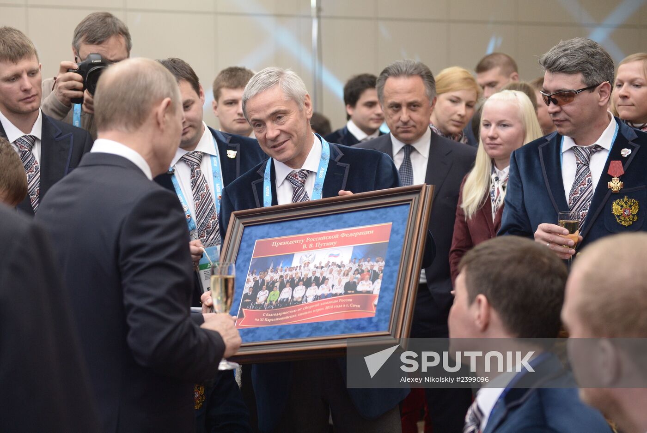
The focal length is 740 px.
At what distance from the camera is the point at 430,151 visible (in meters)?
4.02

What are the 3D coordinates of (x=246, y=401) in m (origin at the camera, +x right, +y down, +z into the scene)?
(-0.38, 0.92, 3.66)

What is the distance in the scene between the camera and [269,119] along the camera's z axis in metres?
2.98

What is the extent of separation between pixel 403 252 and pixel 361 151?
2.26 ft

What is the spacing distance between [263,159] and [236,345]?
163 cm

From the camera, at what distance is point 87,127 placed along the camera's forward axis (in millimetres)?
4098

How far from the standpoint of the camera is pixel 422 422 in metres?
5.29

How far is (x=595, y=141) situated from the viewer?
303 centimetres

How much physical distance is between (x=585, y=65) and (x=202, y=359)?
1981 mm

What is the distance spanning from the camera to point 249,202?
3.01 m

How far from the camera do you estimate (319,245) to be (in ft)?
8.66

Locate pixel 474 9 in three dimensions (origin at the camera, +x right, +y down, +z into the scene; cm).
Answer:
(175, -240, 859)

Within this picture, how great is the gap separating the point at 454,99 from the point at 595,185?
2.28 meters

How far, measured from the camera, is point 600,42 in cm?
863

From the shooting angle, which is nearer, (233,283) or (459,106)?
(233,283)

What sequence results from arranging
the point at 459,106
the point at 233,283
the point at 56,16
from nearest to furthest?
1. the point at 233,283
2. the point at 459,106
3. the point at 56,16

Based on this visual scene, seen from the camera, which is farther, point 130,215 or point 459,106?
point 459,106

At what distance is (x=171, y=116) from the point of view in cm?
205

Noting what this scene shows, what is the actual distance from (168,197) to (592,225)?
1.77 metres

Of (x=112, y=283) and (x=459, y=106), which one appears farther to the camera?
(x=459, y=106)

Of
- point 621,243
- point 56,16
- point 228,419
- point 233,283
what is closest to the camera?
point 621,243

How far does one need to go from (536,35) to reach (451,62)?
106 cm

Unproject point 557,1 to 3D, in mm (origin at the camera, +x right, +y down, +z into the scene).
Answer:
(2741, -2519, 8680)
